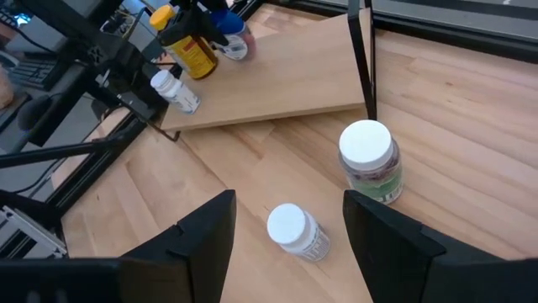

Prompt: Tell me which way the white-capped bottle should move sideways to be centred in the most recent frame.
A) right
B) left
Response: A

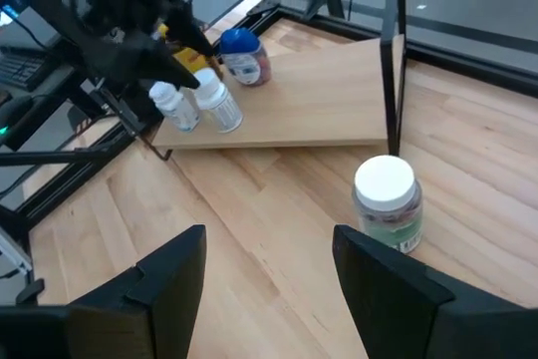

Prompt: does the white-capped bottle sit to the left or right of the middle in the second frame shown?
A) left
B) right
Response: A

